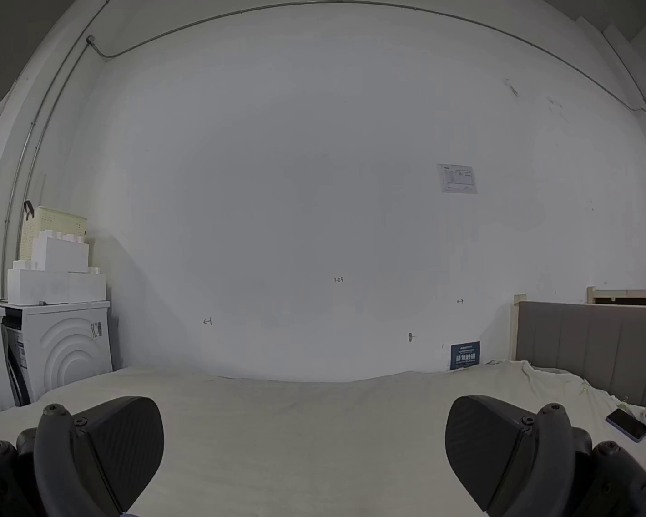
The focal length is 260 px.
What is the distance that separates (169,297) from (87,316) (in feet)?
1.512

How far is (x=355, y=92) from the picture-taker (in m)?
1.287

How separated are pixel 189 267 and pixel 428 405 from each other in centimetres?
122.6

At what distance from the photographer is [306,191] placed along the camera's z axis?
1.225 meters

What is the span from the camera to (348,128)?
1.261m

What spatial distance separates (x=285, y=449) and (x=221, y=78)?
191.1cm

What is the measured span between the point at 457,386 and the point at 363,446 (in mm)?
541

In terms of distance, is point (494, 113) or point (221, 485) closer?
point (221, 485)

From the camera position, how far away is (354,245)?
47.01 inches

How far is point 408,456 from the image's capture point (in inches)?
18.71

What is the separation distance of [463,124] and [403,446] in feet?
5.248

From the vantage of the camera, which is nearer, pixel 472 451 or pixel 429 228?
pixel 472 451

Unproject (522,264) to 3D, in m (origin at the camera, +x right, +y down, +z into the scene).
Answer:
(1.122, 0.019, 1.172)

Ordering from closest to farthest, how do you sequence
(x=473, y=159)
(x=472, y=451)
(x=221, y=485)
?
(x=472, y=451) < (x=221, y=485) < (x=473, y=159)

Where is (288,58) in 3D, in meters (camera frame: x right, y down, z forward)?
(-0.197, -1.291, 1.327)

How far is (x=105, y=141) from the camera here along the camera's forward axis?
51.24 inches

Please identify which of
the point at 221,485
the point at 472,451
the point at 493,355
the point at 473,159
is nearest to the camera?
the point at 472,451

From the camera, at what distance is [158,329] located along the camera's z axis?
115.5cm

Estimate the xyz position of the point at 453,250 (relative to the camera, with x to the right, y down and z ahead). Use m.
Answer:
(0.649, -0.043, 1.186)

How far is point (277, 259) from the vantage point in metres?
1.191

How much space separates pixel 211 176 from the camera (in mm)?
1243

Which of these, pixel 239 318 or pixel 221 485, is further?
pixel 239 318

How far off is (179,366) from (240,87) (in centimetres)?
164.8
